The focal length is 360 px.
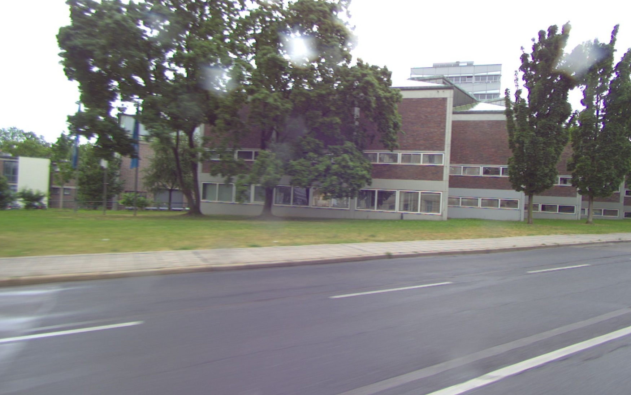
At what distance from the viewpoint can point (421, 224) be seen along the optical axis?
18.5m

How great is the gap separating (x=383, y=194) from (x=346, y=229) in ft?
45.4

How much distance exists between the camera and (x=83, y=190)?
47744 millimetres

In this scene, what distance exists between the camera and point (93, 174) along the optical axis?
46.4 meters

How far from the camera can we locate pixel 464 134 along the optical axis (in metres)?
33.3

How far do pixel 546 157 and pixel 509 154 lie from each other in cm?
311

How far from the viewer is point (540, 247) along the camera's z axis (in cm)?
1390

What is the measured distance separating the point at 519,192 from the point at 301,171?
23.0m

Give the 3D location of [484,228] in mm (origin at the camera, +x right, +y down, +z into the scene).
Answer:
(8903, 1591, 18449)

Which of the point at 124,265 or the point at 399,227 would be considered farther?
the point at 399,227

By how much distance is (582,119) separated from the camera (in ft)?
97.9

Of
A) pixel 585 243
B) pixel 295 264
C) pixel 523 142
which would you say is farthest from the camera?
pixel 523 142

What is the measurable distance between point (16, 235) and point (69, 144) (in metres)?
24.8

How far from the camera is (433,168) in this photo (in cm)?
2720

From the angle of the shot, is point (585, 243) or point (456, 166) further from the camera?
point (456, 166)

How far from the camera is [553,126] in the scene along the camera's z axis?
24865 millimetres

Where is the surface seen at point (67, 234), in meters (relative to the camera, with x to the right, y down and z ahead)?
(-7.36, 1.05, 10.76)

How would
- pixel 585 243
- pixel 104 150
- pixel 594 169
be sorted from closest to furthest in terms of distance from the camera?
pixel 585 243 < pixel 104 150 < pixel 594 169

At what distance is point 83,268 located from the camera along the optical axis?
24.2 ft

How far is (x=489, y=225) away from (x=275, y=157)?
41.2ft

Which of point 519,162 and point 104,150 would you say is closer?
point 104,150

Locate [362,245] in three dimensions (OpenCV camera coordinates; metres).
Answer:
(1.58, 1.54, 11.83)

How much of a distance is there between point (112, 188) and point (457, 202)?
42697mm
